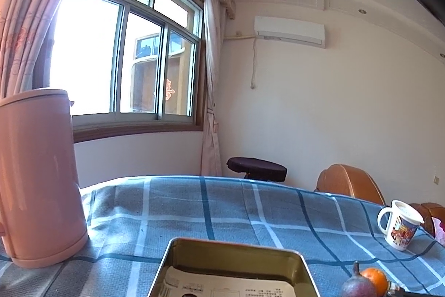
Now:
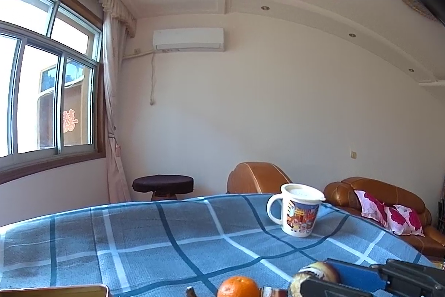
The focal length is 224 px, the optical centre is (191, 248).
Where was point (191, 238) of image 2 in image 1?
[324, 228]
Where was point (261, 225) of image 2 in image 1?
[371, 231]
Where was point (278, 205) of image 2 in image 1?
[385, 217]
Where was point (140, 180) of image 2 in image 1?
[236, 160]
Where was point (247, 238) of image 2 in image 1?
[363, 239]
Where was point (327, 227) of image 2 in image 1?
[419, 247]
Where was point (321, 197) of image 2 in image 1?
[421, 220]
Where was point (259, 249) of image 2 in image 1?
[373, 251]
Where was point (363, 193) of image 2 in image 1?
[439, 221]
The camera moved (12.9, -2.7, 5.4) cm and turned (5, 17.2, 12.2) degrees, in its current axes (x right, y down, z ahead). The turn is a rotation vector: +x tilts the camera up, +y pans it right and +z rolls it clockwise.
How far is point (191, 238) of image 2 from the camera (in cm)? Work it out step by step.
Same point in image 1: (324, 228)
Lens distortion: too large to triangulate
Depth by eye: about 40.4 cm
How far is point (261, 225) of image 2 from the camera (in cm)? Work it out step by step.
Same point in image 1: (371, 231)
Lens distortion: too large to triangulate
Depth by eye: about 47.3 cm
